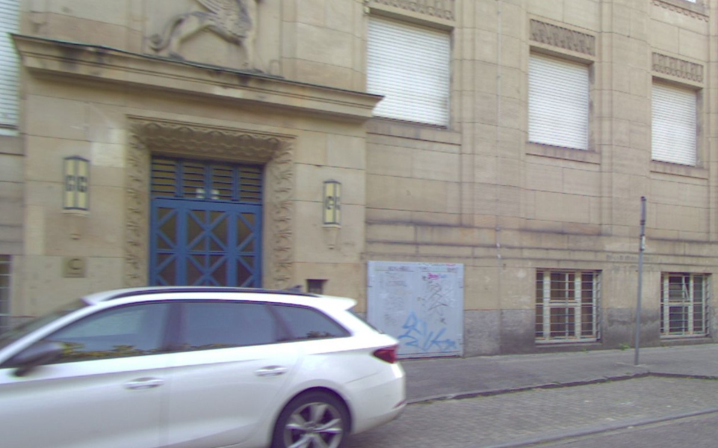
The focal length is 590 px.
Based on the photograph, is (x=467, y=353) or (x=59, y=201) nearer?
(x=59, y=201)

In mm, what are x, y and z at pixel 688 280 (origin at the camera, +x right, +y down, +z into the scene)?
(7508, 1225, 12803)

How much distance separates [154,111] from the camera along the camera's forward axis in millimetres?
8557

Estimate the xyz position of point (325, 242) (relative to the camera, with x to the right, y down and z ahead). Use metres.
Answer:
(-0.51, 0.28, 9.32)

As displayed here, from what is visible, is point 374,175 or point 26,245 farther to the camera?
point 374,175

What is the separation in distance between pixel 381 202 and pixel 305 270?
181cm

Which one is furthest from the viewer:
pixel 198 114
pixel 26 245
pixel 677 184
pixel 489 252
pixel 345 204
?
pixel 677 184

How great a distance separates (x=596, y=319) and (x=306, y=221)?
6.31 metres

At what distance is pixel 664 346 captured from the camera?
11255 millimetres

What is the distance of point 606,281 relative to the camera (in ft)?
38.0

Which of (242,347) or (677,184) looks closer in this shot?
(242,347)

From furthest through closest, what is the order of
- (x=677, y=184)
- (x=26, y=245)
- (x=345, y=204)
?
(x=677, y=184)
(x=345, y=204)
(x=26, y=245)

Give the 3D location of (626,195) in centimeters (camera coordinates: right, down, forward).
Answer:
(563, -58, 1206)

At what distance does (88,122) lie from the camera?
8253mm

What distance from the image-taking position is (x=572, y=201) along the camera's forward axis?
38.4 feet

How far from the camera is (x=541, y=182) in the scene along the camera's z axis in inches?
450

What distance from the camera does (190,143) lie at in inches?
357

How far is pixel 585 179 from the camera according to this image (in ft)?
38.9

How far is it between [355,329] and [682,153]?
448 inches

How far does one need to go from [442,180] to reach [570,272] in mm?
3291

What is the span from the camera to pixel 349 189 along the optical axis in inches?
376

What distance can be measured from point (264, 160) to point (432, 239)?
3.05 meters

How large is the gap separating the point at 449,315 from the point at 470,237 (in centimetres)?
141
